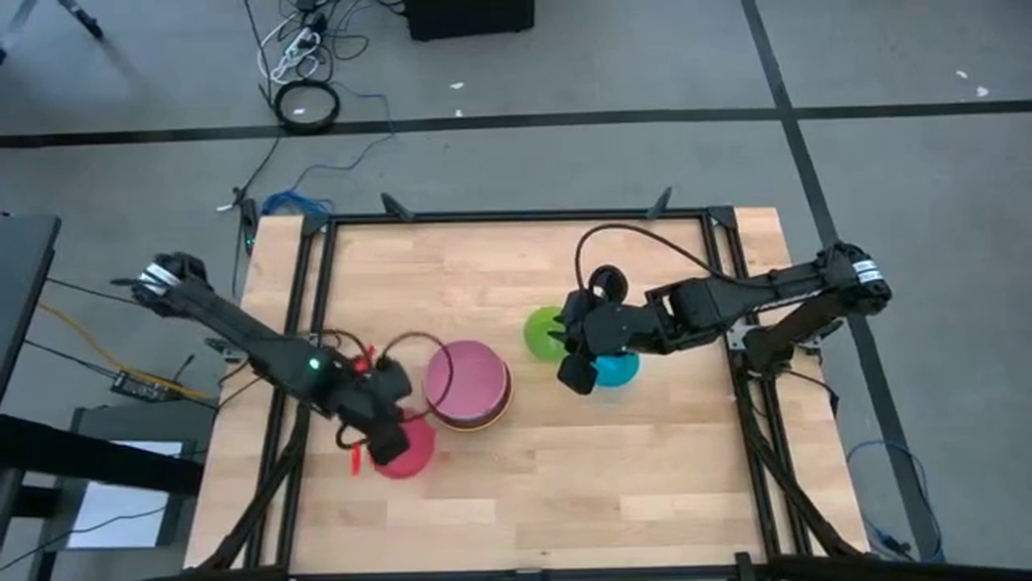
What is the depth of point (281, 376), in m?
0.660
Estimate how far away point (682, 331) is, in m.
0.630
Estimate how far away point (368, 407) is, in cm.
68.0
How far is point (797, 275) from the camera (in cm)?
63.4
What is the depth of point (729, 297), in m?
0.624
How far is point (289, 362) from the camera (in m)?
0.667
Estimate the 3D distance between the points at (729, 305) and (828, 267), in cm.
13.8
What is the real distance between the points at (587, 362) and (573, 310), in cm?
8.8
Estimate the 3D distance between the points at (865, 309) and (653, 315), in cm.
29.0
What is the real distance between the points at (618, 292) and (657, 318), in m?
0.145
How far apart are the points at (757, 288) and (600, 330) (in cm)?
20.1
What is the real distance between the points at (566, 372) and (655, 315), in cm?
15.1
